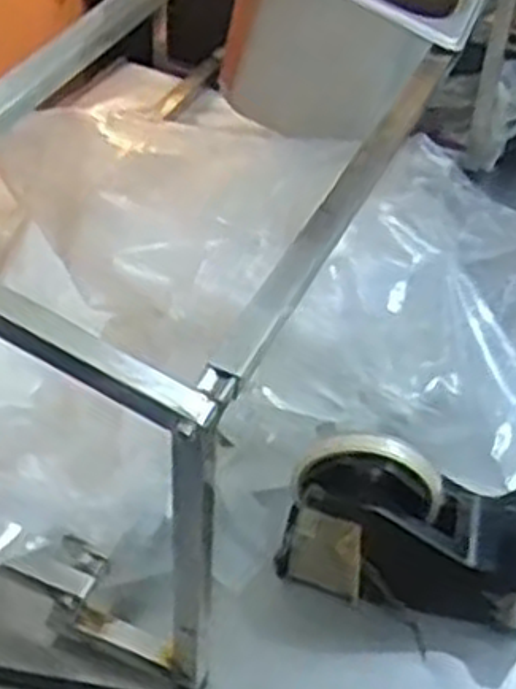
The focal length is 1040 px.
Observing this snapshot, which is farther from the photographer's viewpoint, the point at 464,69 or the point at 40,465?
the point at 464,69

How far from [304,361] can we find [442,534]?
0.427 feet

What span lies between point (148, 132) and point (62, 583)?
29.3 cm

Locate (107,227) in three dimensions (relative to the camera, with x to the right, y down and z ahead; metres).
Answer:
(-0.090, -0.070, 0.630)

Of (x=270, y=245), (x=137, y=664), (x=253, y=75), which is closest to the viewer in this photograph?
(x=137, y=664)

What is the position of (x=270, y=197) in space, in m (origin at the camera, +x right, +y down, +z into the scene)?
(0.008, -0.095, 0.674)

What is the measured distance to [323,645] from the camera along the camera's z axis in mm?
609

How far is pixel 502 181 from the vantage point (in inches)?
39.30

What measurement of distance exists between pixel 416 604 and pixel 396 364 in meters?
0.154

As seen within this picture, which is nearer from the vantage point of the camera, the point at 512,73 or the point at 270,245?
the point at 270,245

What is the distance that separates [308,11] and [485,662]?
42.4cm

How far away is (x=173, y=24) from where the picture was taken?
1045 millimetres

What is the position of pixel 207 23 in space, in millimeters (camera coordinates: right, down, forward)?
(-50, -320, 1042)

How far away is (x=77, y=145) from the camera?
678mm

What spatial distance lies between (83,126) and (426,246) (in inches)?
10.27

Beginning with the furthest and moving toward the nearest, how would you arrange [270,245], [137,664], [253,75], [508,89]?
[508,89] > [253,75] > [270,245] > [137,664]

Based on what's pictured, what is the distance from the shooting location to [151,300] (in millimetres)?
583

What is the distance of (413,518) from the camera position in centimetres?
60.3

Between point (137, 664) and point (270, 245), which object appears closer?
point (137, 664)

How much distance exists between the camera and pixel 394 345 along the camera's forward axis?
0.694 m

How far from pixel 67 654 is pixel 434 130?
2.023ft

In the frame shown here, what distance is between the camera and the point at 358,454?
0.595 metres

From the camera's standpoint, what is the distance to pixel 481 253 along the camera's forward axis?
2.880 ft
